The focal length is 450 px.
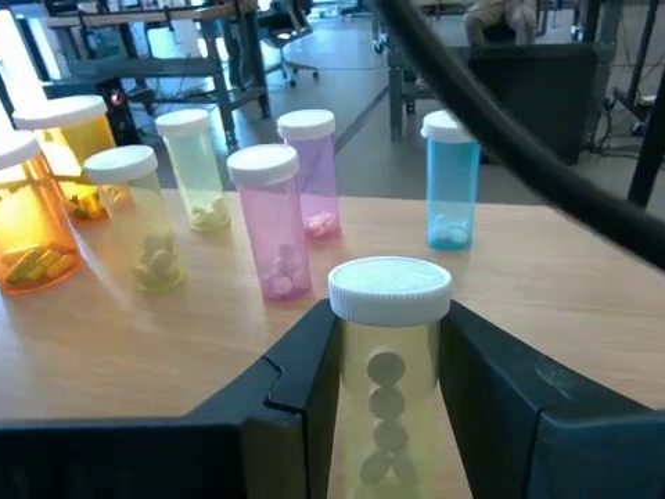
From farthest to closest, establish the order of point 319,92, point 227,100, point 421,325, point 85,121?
point 319,92 → point 227,100 → point 85,121 → point 421,325

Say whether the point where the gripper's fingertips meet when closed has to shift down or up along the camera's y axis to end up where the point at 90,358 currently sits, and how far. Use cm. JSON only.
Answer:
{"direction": "down", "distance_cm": 2.5}

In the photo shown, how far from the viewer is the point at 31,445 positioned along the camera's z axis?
0.116 feet

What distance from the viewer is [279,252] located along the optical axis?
0.597ft

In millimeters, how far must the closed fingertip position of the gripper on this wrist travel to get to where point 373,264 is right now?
15

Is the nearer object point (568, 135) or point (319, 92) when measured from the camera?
point (568, 135)

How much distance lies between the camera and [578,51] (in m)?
2.052

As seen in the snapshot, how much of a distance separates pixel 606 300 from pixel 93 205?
0.924ft

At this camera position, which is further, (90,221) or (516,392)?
(90,221)

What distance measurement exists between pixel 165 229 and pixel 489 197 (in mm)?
2065

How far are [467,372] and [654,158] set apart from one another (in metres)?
0.204

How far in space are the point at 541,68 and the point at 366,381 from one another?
2.426 meters

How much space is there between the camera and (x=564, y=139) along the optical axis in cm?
222.7

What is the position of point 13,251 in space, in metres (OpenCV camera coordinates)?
(-0.147, 0.001, 0.214)

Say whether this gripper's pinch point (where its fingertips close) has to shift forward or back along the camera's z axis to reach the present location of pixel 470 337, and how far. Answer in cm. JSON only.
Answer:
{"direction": "back", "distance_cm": 2.5}

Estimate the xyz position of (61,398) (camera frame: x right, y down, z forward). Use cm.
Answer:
(-9.6, 5.3, 16.4)

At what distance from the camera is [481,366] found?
78mm

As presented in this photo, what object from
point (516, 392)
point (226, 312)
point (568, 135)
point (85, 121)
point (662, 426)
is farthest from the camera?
point (568, 135)

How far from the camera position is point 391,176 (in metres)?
2.371

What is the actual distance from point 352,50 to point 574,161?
123.34 inches

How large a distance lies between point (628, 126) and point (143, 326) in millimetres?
3011

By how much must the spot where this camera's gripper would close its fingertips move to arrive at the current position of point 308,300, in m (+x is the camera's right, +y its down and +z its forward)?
(-0.026, 0.004, 0.087)

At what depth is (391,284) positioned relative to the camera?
0.316 ft

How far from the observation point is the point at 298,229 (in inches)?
7.29

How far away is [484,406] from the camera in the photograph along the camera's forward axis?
0.254ft

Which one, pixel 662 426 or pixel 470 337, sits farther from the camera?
pixel 470 337

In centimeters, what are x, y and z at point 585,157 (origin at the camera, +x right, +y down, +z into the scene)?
(136.0, -49.5, 233.6)
